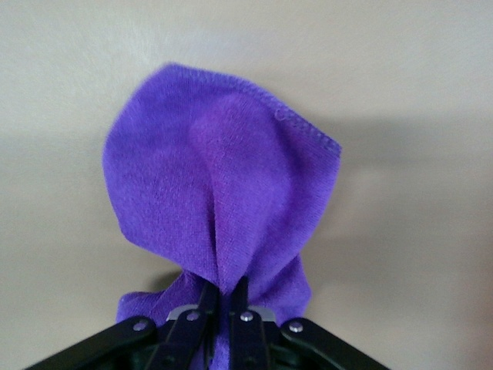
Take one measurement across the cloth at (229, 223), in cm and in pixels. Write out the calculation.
Actual size ≈ 11.0 cm
Edges: (109, 197), (307, 240)
Size in pixels = √((307 − 109)² + (240 − 197)²) = 203 px
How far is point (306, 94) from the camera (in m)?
0.180
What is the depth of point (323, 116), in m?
0.183
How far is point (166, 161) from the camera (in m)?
0.155
